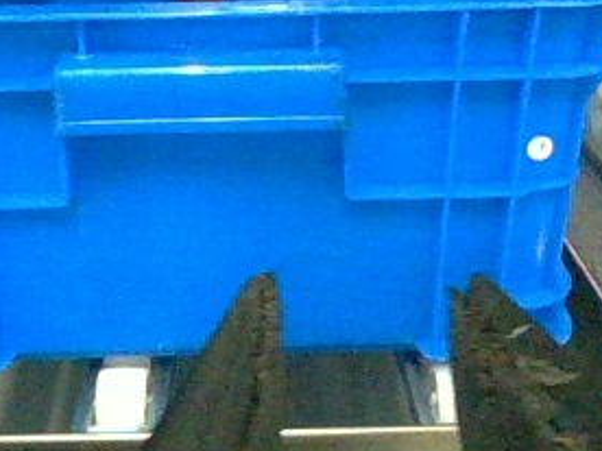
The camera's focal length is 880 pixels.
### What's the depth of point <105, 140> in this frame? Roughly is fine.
about 319 millimetres

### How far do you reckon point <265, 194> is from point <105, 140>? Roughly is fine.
about 64 millimetres

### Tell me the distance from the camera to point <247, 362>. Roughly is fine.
about 83 millimetres

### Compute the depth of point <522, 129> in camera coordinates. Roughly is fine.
about 326 millimetres

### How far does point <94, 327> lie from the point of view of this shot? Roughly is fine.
about 366 millimetres

